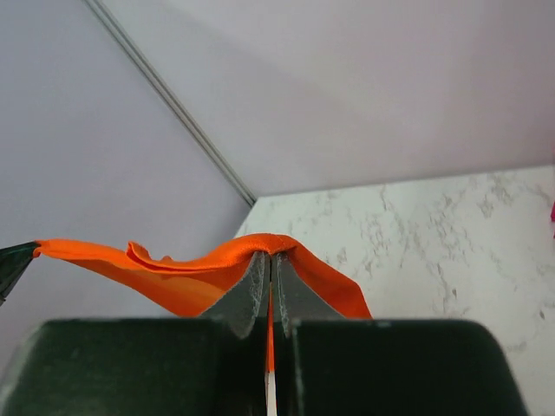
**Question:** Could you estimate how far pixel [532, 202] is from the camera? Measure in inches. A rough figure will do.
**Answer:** 26 inches.

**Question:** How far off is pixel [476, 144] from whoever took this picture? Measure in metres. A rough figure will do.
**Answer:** 0.73 metres.

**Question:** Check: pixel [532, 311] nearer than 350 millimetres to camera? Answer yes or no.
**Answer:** No.

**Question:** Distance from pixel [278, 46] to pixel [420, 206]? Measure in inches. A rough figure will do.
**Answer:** 19 inches.

